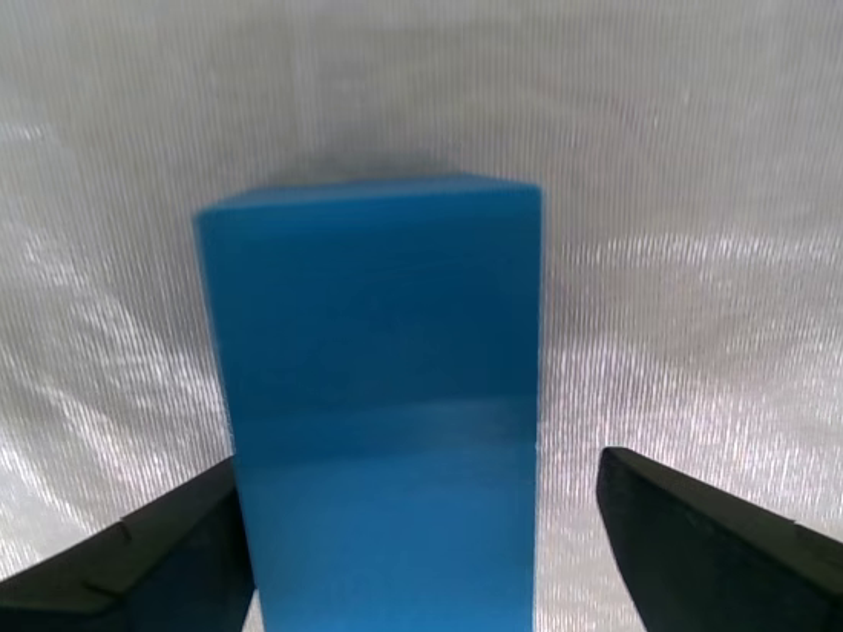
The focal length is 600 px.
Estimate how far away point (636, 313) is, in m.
0.12
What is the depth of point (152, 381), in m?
0.12
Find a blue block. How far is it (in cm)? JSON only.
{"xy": [376, 321], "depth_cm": 7.6}
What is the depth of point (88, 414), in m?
0.12
